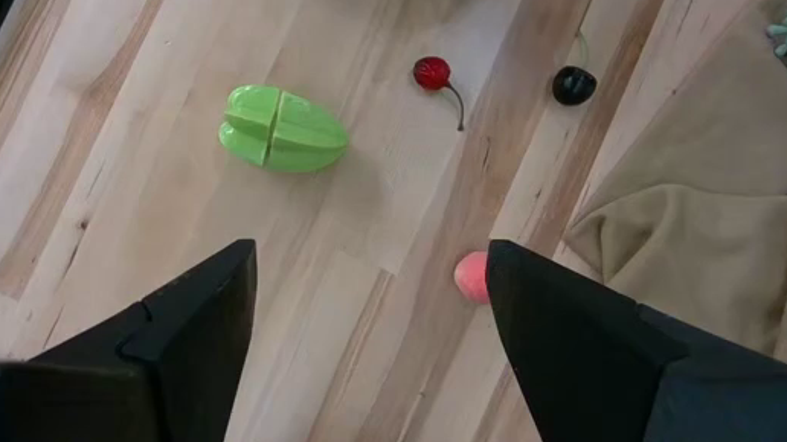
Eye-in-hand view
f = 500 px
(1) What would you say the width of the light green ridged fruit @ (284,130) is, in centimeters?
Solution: about 4.7 cm
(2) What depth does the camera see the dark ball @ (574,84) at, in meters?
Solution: about 0.311 m
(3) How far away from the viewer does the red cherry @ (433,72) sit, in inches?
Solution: about 12.4 in
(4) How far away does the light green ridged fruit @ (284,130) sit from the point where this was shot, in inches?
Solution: about 11.4 in
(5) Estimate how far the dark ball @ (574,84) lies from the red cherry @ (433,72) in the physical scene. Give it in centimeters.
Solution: about 8.9 cm
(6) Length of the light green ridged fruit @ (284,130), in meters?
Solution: about 0.077 m
